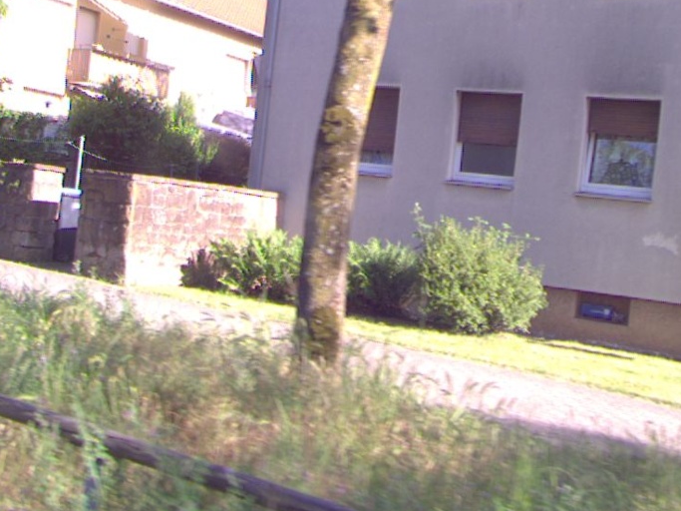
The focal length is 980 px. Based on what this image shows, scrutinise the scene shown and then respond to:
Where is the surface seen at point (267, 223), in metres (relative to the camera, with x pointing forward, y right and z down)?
(15.58, -1.13, -0.49)

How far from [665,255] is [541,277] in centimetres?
175

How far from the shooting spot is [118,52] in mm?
31250

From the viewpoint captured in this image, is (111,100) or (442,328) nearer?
(442,328)

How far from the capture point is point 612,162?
13.6 m

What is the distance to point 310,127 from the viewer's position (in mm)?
15782

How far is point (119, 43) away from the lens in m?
33.0

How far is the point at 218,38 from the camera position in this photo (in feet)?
122

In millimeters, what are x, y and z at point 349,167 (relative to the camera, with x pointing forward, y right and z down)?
(5895, 63, -512)

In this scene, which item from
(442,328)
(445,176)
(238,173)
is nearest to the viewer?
(442,328)

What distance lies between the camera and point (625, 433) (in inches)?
296

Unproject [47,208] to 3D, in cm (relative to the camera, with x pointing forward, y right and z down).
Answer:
(1439, -416, -66)

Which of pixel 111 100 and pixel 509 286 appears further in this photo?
pixel 111 100

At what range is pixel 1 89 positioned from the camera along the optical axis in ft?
85.7

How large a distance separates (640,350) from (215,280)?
6.11 meters

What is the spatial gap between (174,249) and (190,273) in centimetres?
52

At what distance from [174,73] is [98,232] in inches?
913

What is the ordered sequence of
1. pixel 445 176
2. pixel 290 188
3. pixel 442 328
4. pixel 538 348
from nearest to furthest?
pixel 538 348 < pixel 442 328 < pixel 445 176 < pixel 290 188

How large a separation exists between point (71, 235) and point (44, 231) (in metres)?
0.67

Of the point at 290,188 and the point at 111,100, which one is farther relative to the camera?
the point at 111,100

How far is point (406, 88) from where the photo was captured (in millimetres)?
14873

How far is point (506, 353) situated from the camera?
10.6 meters

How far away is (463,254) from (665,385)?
3.02 metres
